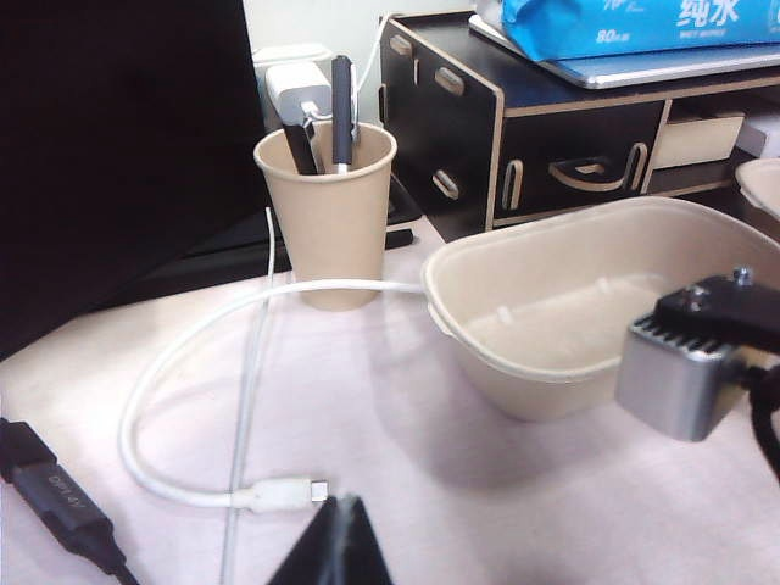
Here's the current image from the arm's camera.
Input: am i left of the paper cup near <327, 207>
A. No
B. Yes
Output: A
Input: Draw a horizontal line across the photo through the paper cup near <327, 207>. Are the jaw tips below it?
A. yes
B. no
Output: A
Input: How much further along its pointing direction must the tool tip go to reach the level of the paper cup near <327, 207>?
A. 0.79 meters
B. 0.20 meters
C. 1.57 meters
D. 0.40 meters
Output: B
